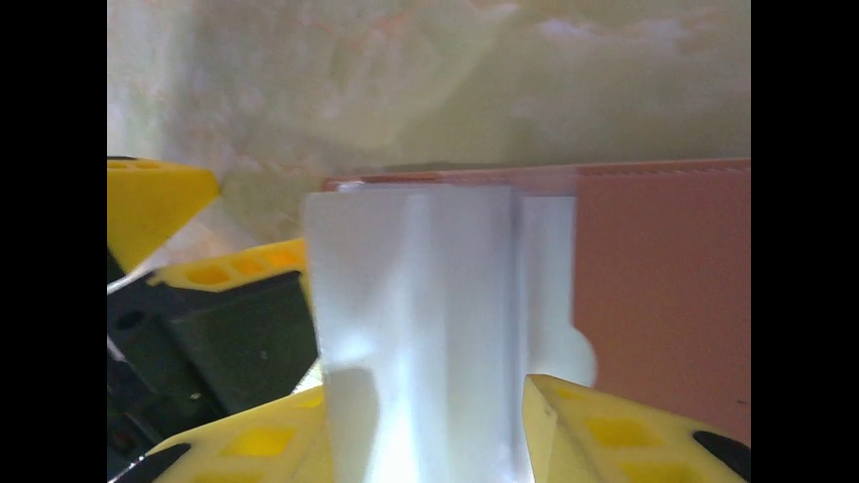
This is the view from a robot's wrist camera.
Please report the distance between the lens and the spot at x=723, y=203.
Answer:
about 84 millimetres
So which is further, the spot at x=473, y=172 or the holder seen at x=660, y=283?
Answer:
the spot at x=473, y=172
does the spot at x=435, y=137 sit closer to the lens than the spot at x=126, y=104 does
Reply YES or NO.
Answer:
YES
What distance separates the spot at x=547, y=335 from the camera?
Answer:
about 108 millimetres
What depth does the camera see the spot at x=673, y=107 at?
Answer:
about 92 millimetres
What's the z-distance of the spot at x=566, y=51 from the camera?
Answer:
about 103 millimetres
